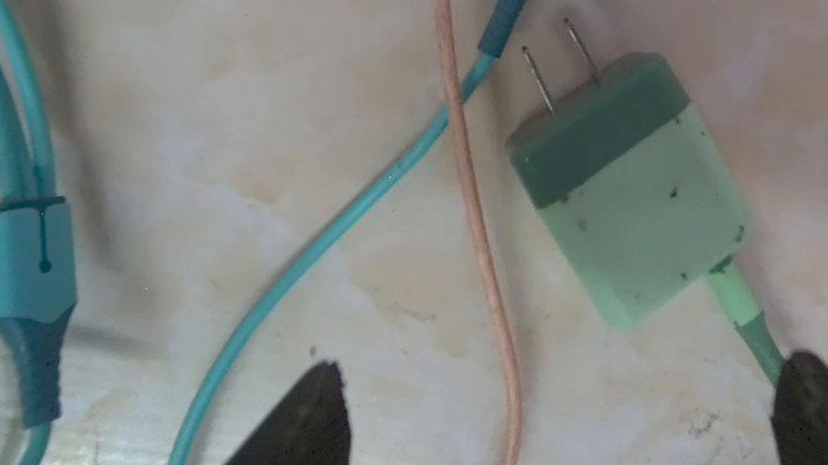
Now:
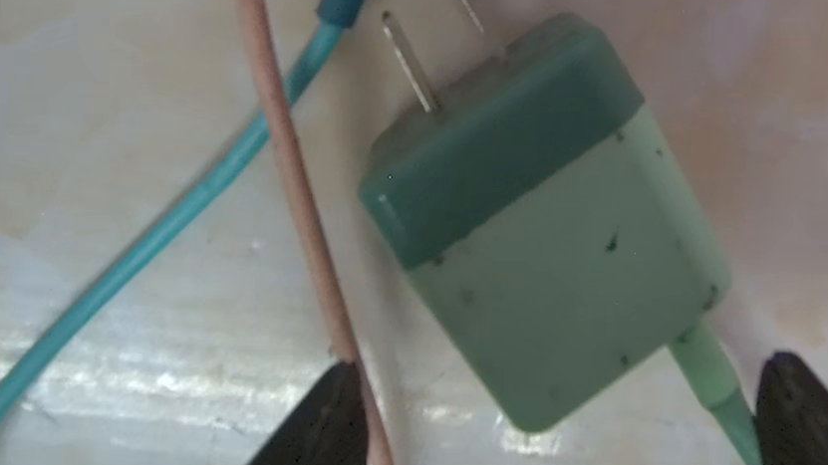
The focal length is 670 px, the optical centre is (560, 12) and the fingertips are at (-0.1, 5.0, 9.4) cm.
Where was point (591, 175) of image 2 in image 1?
[659, 147]
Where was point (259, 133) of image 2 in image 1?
[441, 123]
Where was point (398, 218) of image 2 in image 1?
[536, 172]
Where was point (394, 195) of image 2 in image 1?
[533, 158]
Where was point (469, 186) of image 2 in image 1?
[584, 150]
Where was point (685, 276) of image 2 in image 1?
[722, 218]
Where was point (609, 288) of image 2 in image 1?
[671, 222]
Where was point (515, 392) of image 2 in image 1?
[610, 296]
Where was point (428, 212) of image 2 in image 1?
[555, 169]
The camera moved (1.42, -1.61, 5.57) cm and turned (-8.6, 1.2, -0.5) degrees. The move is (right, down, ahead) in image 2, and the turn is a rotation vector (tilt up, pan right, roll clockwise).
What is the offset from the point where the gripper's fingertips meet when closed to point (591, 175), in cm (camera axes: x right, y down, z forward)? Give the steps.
In image 1: (659, 147)
Lens distortion: small
Corrected for the turn = (659, 147) rotated by (8.6, -1.2, 0.5) degrees = (642, 45)
Disparity in y = 45 - 175 = -130 px
Pixels from centre = 45 - 12 = 33 px
Depth = (focal length * move down - pixels from centre * move ahead) / disparity = (670 * (-1.61) - 33 * 5.57) / (-130) = (-1078.7 - 183.81) / (-130) = -1262.51 / (-130) = 9.7 cm
Right of the camera: about 0.4 cm
Down from the camera: about 2.2 cm
Offset = (right, down, depth) - fingertips = (0.4, 2.2, 9.7) - (-0.1, 5.0, 9.4) = (0.5, -2.8, 0.3) cm
Is that point where the fingertips would close? no
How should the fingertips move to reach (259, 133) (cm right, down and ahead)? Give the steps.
In image 1: (441, 123)
Lens distortion: small
Corrected for the turn = (441, 123) rotated by (8.6, -1.2, 0.5) degrees = (428, 21)
Disparity in x = 428 - 259 = 169 px
Pixels from centre = 428 - 560 = -132 px
Depth = (focal length * move right - pixels from centre * move ahead) / disparity = (670 * 1.42 - (-132) * 5.57) / 169 = (951.4 - (-735.24)) / 169 = 1686.64 / 169 = 10.0 cm
Right of the camera = (x - centre x) * depth / focal length = (259 - 560) * 10.0 / 670 = -4.5 cm
Down from the camera = (y - centre y) * depth / focal length = (133 - 12) * 10.0 / 670 = 1.8 cm
Offset = (right, down, depth) - fingertips = (-4.5, 1.8, 10.0) - (-0.1, 5.0, 9.4) = (-4.4, -3.2, 0.6) cm
Is that point where the fingertips would close? no
